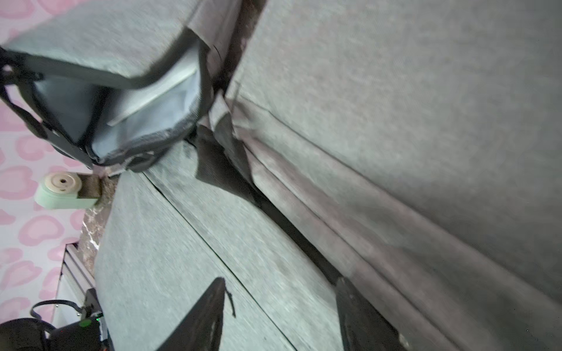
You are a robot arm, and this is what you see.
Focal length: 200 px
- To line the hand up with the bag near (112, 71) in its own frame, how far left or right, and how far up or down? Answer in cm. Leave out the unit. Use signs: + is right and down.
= -12.4, -8.8
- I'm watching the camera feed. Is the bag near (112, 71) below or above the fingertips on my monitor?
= above
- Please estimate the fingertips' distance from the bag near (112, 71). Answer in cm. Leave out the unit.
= 18.0
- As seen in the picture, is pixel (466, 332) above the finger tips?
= no
